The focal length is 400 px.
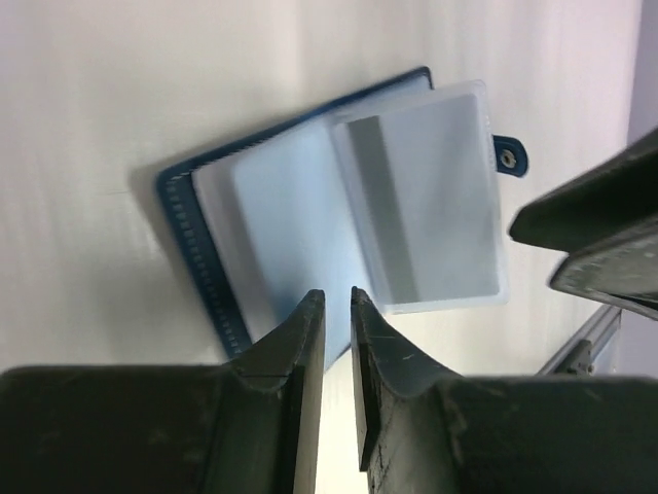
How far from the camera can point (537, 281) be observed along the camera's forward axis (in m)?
0.373

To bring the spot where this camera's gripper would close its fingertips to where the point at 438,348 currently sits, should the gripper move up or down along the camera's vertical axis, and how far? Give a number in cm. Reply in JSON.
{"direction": "down", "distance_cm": 4.6}

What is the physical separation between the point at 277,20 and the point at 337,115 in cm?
4.2

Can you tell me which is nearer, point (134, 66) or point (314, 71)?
point (134, 66)

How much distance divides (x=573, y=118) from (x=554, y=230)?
1.003ft

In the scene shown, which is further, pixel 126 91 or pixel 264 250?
pixel 264 250

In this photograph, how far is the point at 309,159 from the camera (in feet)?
0.514

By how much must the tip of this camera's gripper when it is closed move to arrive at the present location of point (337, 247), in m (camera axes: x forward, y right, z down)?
(0.023, 0.001, -0.019)

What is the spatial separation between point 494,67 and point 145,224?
0.802 ft

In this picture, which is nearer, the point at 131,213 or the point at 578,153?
the point at 131,213

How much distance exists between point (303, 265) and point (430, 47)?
14.0cm

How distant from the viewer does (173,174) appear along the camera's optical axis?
0.413 ft

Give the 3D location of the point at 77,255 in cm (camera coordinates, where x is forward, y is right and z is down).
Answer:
(11.1, -7.2, 0.2)

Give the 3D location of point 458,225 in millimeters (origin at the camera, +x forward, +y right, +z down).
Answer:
(165, 51, -9)

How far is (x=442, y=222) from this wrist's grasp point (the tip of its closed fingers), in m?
0.055

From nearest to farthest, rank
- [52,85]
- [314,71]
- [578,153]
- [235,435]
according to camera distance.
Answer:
[235,435]
[52,85]
[314,71]
[578,153]

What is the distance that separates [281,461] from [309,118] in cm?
13.0

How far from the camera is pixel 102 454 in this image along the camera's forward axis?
30mm

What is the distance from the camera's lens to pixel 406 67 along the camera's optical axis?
20.1 centimetres

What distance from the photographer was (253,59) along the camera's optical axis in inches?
5.56

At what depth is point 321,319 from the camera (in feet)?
0.381

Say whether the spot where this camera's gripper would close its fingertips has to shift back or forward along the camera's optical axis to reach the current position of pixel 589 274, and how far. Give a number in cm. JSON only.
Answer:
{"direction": "back", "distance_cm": 2.6}

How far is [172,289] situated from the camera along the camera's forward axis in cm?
13.1

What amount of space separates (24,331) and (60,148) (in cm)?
4.9

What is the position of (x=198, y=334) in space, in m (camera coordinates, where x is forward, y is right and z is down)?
(0.140, -0.047, 0.030)

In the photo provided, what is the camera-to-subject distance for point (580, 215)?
0.152 m

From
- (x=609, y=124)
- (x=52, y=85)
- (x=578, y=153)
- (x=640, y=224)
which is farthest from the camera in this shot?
(x=609, y=124)
